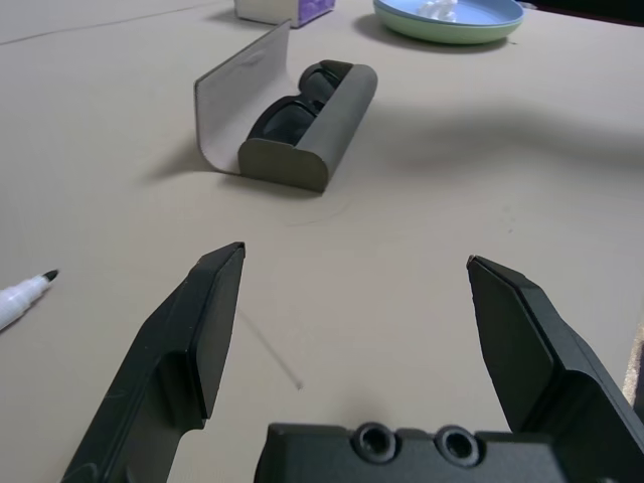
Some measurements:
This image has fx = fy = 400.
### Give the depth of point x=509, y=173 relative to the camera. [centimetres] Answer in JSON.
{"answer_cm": 27.2}

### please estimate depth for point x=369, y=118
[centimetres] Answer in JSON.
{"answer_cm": 32.5}

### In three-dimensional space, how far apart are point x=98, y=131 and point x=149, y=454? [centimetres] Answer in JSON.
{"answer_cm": 28.9}

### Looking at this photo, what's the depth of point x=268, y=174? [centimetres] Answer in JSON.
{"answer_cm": 24.9}

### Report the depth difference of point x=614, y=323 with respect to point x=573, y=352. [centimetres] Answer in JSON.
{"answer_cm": 10.7}

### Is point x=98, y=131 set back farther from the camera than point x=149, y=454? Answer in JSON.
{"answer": true}

